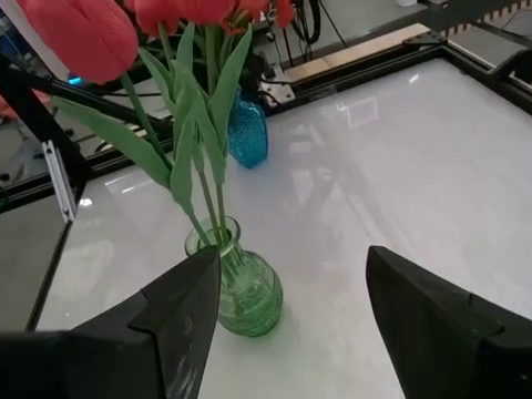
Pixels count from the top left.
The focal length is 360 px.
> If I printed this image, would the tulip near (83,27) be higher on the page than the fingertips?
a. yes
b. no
a
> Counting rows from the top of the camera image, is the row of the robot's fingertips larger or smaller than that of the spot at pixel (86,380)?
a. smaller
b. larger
a
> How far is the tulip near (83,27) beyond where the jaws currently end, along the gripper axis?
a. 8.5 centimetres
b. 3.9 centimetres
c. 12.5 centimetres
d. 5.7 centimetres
d
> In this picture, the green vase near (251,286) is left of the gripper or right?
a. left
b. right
a
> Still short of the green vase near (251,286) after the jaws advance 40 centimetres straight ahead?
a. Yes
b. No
b
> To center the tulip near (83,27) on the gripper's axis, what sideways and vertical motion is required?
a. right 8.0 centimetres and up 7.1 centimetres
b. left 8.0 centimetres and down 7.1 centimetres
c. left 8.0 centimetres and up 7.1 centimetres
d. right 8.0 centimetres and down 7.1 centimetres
c
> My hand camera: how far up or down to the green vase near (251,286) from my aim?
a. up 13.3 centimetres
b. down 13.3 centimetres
b
